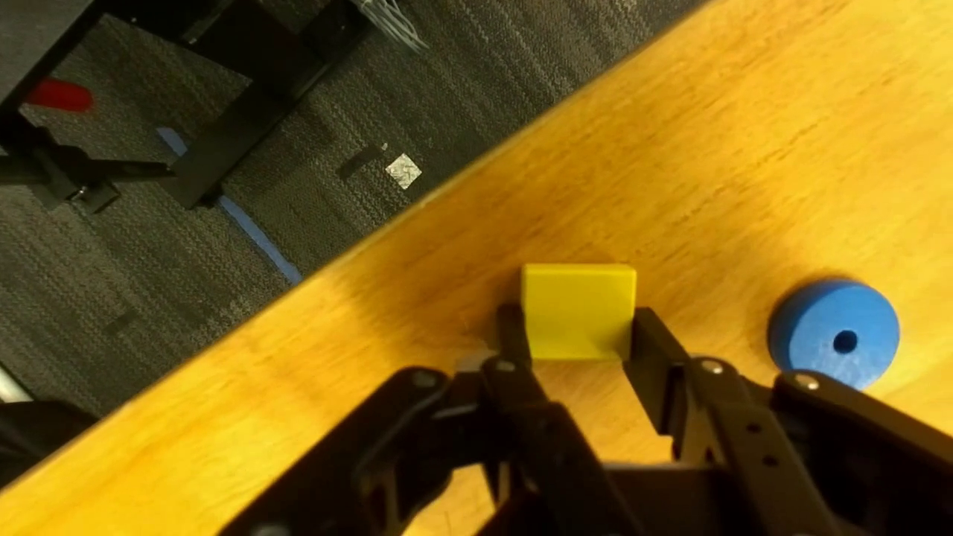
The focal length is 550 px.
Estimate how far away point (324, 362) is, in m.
0.169
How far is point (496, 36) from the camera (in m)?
0.989
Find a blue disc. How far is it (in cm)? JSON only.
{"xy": [826, 328], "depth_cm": 16.7}
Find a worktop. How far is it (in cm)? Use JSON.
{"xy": [342, 319], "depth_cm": 16.6}
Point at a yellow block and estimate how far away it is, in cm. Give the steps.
Pixel: (579, 313)
Edges: (523, 312), (633, 312)
Size in the image = 633 - 523 = 110 px
Actual size ≈ 3.2 cm
Depth = focal length * actual size / size in the image = 550 * 3.2 / 110 = 16.0 cm
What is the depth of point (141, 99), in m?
0.971
